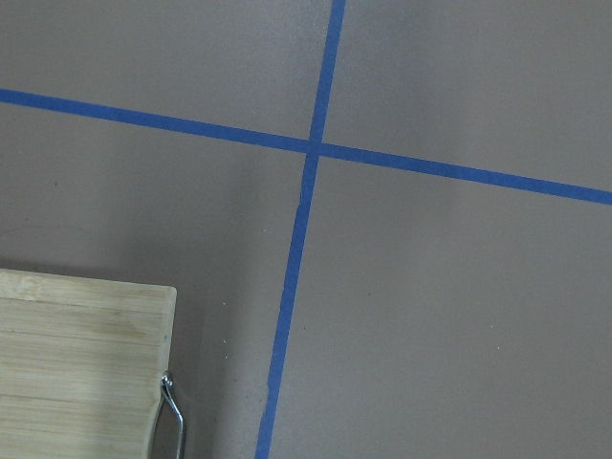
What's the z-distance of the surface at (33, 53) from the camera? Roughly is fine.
Approximately 34 centimetres.
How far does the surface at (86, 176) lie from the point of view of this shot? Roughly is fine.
Approximately 34 centimetres.
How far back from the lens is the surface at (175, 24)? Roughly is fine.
Approximately 34 centimetres.
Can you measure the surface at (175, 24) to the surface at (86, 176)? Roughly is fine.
Approximately 14 centimetres.
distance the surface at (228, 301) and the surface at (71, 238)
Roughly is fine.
Approximately 13 centimetres.
